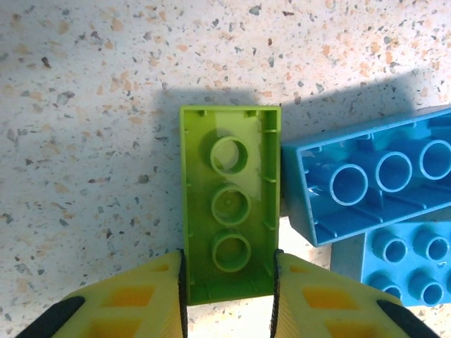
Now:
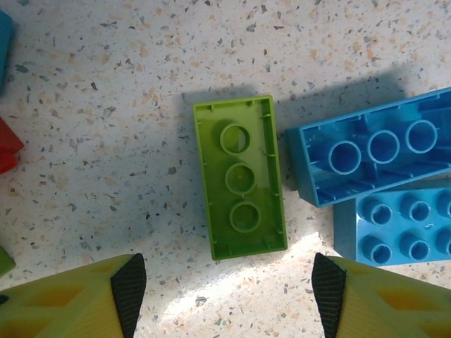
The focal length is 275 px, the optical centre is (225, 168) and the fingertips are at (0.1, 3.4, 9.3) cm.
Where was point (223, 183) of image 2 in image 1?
[209, 209]
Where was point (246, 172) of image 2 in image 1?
[239, 197]
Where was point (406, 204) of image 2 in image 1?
[422, 239]
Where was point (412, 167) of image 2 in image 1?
[420, 193]
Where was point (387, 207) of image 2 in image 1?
[402, 242]
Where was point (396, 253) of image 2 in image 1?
[406, 295]
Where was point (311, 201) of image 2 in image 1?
[307, 237]
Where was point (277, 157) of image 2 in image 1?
[278, 183]
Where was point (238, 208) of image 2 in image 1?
[225, 241]
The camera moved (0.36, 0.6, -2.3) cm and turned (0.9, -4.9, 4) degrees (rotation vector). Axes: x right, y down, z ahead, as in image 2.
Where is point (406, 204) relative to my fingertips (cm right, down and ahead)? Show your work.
Same point in image 1: (422, 239)
Lens distortion: small
Corrected for the turn = (422, 239) rotated by (-0.9, 4.9, -4) degrees = (466, 233)
Disparity in x = 466 - 406 = 60 px
Pixels from centre = 466 - 225 = 241 px
Depth = (focal length * move right - pixels from centre * move ahead) / disparity = (275 * 0.36 - 241 * (-2.3)) / 60 = (99 - (-554.3)) / 60 = 653.3 / 60 = 10.9 cm
Right of the camera = (x - centre x) * depth / focal length = (406 - 225) * 10.9 / 275 = 7.2 cm
Down from the camera = (y - centre y) * depth / focal length = (204 - 168) * 10.9 / 275 = 1.4 cm
Offset = (right, down, depth) - fingertips = (7.2, 1.4, 10.9) - (0.1, 3.4, 9.3) = (7.1, -2.0, 1.6) cm
Between the fingers? no
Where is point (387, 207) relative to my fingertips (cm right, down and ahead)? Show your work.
Same point in image 1: (402, 242)
Lens distortion: small
Corrected for the turn = (402, 242) rotated by (-0.9, 4.9, -4) degrees = (443, 237)
Disparity in x = 443 - 387 = 56 px
Pixels from centre = 443 - 225 = 218 px
Depth = (focal length * move right - pixels from centre * move ahead) / disparity = (275 * 0.36 - 218 * (-2.3)) / 56 = (99 - (-501.4)) / 56 = 600.4 / 56 = 10.7 cm
Right of the camera = (x - centre x) * depth / focal length = (387 - 225) * 10.7 / 275 = 6.3 cm
Down from the camera = (y - centre y) * depth / focal length = (207 - 168) * 10.7 / 275 = 1.5 cm
Offset = (right, down, depth) - fingertips = (6.3, 1.5, 10.7) - (0.1, 3.4, 9.3) = (6.2, -1.9, 1.4) cm
Between the fingers? no
